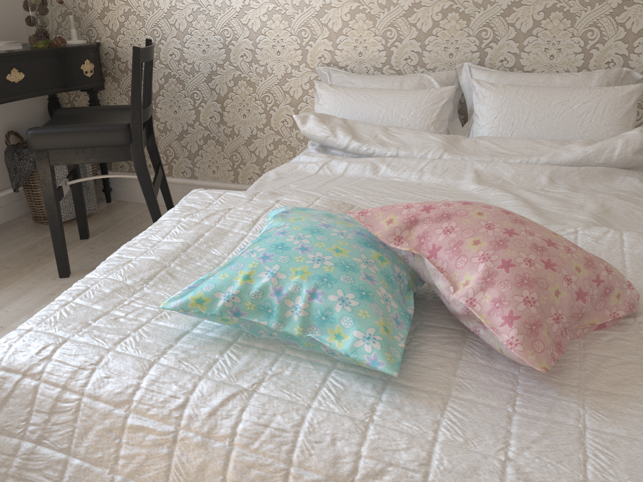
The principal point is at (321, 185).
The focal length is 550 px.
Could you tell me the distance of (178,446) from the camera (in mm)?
726

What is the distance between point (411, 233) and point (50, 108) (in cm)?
253

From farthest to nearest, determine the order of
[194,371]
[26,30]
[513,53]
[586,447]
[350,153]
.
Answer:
1. [26,30]
2. [513,53]
3. [350,153]
4. [194,371]
5. [586,447]

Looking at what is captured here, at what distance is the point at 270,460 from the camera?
685mm

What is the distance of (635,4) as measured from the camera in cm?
194

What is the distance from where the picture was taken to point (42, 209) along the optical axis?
2628 millimetres

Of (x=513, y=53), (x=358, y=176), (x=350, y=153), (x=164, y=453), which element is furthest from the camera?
(x=513, y=53)

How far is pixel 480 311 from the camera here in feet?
2.49

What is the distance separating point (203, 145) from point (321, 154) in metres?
1.03

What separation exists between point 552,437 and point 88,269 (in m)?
1.95

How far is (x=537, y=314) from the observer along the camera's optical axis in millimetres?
741

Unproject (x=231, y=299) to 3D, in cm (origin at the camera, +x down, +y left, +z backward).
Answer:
(17, 13, -82)

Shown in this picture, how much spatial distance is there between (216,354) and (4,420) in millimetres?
323

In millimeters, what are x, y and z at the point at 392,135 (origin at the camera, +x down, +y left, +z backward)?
(-167, -241, -1876)

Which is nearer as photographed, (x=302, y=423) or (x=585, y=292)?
(x=302, y=423)

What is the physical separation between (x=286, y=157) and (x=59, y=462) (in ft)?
6.17

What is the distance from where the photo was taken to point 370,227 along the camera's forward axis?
2.94 ft

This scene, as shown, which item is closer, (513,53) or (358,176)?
(358,176)

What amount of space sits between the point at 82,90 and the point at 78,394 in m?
2.25

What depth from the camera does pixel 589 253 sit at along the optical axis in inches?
34.8

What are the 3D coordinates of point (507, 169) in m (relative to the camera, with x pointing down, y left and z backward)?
(-0.05, -0.54, -1.61)

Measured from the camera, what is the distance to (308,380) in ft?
2.50

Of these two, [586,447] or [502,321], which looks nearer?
[586,447]
